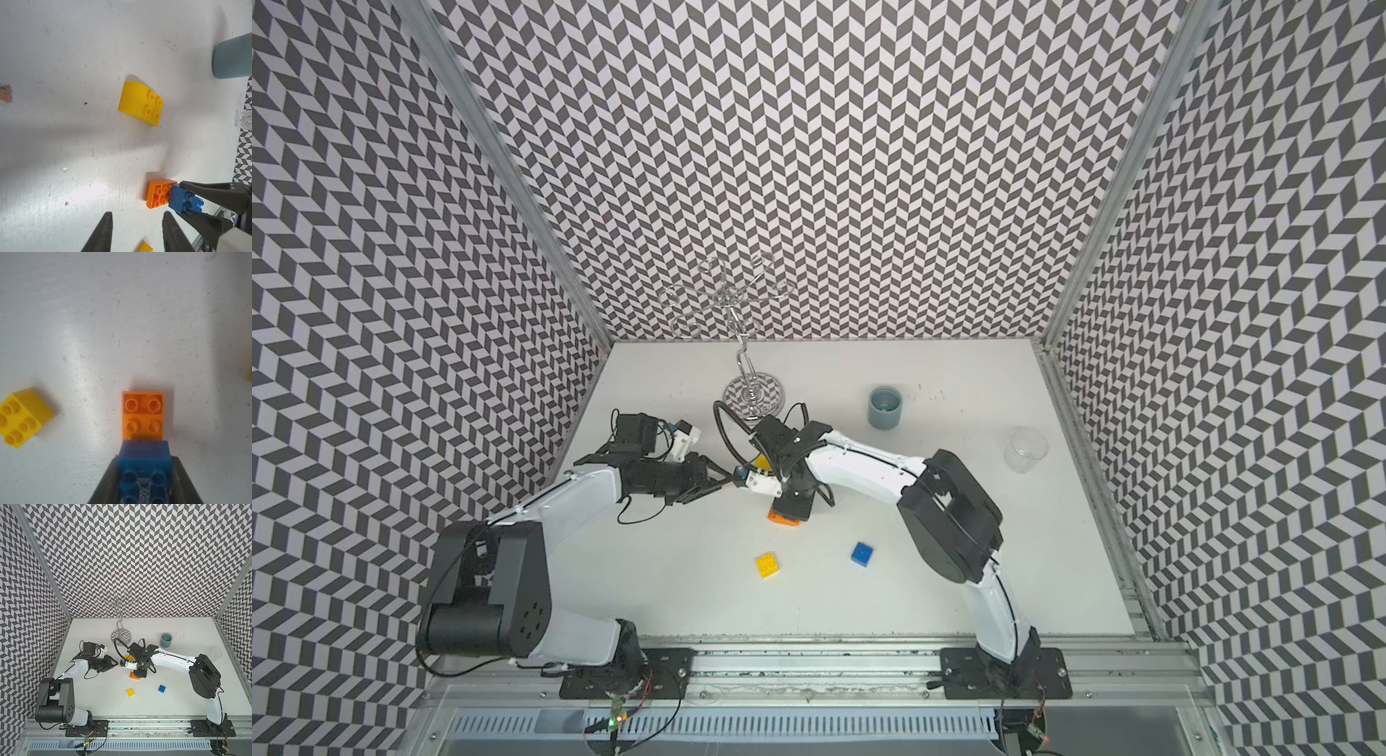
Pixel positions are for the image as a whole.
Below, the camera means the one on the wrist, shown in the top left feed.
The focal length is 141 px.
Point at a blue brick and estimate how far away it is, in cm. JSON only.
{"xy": [182, 200], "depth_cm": 19.7}
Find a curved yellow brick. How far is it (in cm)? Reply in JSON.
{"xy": [139, 102], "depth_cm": 15.8}
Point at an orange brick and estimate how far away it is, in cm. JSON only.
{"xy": [157, 194], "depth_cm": 20.1}
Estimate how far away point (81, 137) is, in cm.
13.5
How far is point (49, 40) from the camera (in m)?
0.108
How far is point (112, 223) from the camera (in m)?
0.089
